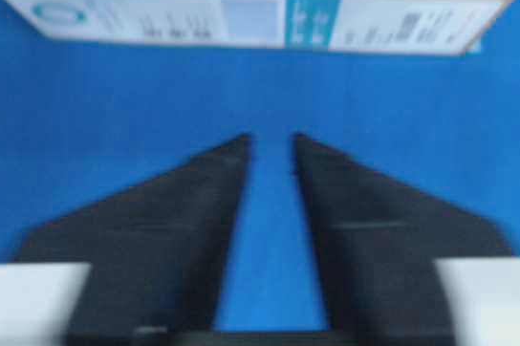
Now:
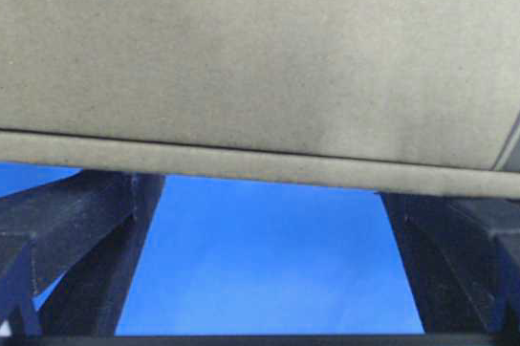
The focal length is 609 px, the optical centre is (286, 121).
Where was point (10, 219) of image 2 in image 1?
on the gripper
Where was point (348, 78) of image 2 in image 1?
out of view
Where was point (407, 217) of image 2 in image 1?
on the gripper
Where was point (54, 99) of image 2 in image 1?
out of view
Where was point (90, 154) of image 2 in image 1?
moved
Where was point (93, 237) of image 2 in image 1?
on the gripper
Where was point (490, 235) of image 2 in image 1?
on the gripper
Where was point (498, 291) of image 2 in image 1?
on the gripper
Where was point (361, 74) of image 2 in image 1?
out of view
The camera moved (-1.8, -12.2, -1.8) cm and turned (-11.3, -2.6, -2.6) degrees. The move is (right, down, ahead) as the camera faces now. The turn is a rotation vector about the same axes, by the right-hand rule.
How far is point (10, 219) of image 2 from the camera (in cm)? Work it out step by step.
Match in image 1: it moves with the camera, so can't triangulate
Estimated depth: about 10.1 cm
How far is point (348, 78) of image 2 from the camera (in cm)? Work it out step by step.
Match in image 1: out of view, so can't triangulate
Estimated depth: about 9.7 cm
